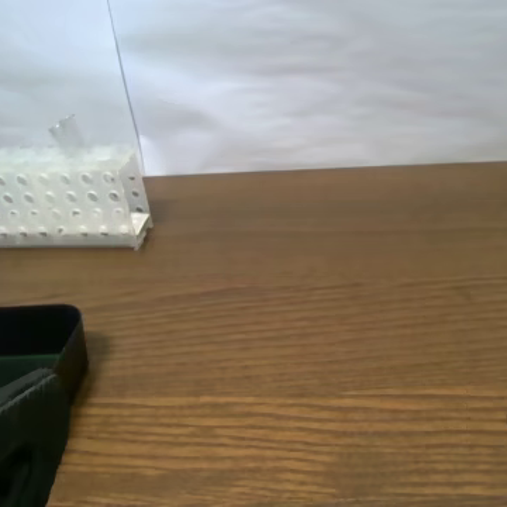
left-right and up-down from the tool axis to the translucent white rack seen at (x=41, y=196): left 24.9 cm, then down 8.7 cm
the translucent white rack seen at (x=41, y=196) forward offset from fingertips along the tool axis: 34.9 cm
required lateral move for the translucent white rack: left
